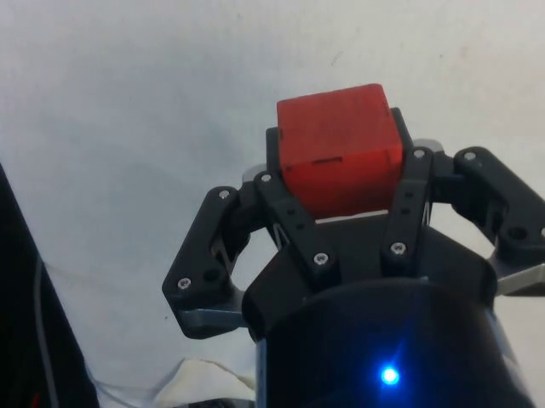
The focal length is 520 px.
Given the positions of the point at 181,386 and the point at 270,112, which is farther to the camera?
the point at 181,386

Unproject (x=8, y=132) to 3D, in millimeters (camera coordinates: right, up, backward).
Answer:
(-239, 73, -472)

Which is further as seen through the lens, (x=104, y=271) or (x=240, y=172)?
(x=104, y=271)

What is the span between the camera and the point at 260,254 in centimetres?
56.5

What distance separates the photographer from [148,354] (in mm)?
696

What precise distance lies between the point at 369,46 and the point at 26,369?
0.922 metres

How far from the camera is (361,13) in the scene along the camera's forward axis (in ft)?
1.288

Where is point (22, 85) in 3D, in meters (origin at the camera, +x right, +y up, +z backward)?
(-0.212, 0.108, -0.440)

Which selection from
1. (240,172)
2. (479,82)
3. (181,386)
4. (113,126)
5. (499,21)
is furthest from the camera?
(181,386)

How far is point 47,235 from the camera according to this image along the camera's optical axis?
1.825 ft

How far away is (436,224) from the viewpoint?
0.530 metres

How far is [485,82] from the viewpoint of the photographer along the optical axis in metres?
0.427

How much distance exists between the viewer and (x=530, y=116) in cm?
44.6

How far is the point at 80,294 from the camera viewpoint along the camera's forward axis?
2.033 ft

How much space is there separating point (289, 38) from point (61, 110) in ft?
0.683

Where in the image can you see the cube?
(339, 158)

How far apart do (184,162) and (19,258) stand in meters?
0.240

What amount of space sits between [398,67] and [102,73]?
242 mm
